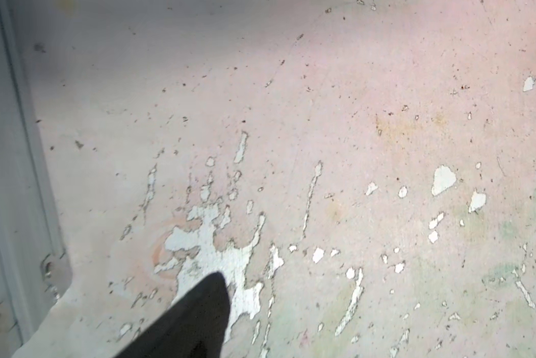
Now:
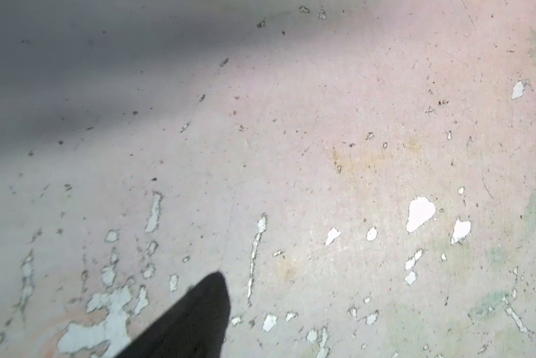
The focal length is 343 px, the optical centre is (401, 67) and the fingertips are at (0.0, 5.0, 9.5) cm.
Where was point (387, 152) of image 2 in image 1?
[418, 124]
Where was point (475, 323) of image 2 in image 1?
[487, 289]
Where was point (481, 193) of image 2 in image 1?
[495, 170]
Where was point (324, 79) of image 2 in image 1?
[372, 57]
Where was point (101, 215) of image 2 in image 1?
[205, 144]
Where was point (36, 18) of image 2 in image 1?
out of view
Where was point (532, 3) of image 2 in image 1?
out of view
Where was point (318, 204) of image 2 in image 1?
[362, 159]
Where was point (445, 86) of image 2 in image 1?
[467, 73]
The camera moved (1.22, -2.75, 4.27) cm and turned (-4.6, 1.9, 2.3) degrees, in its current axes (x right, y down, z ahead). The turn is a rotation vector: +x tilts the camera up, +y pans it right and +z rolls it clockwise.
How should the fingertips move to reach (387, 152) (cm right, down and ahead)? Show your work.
Same point in image 1: (418, 124)
Lens distortion: small
Without the rotation = (418, 124) rotated by (4.6, -1.9, -2.3) degrees = (408, 95)
Shift in y = 95 − 152 = -57 px
Pixels from centre = 95 − 67 = 28 px
Depth = (focal length × move down − pixels from centre × move ahead) ÷ shift = (343 × (-2.75) − 28 × 4.27) ÷ (-57) = (-943.25 − 119.56) ÷ (-57) = -1062.81 ÷ (-57) = 18.6 cm
Right of the camera ≈ -0.8 cm
Down from the camera ≈ 4.3 cm
Offset = (right, down, depth) − fingertips = (-0.8, 4.3, 18.6) − (0.0, 5.0, 9.5) = (-0.8, -0.7, 9.1) cm
Between the fingers? no
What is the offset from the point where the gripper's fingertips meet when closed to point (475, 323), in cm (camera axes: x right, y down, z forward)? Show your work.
Same point in image 1: (487, 289)
Lens distortion: small
Without the rotation = (487, 289) rotated by (4.6, -1.9, -2.3) degrees = (479, 247)
Shift in y = 247 − 323 = -76 px
Pixels from centre = 247 − 67 = 180 px
Depth = (focal length × move down − pixels from centre × move ahead) ÷ shift = (343 × (-2.75) − 180 × 4.27) ÷ (-76) = (-943.25 − 768.6) ÷ (-76) = -1711.85 ÷ (-76) = 22.5 cm
Right of the camera ≈ 4.8 cm
Down from the camera ≈ 15.7 cm
Offset = (right, down, depth) − fingertips = (4.8, 15.7, 22.5) − (0.0, 5.0, 9.5) = (4.8, 10.7, 13.0) cm
Between the fingers? no
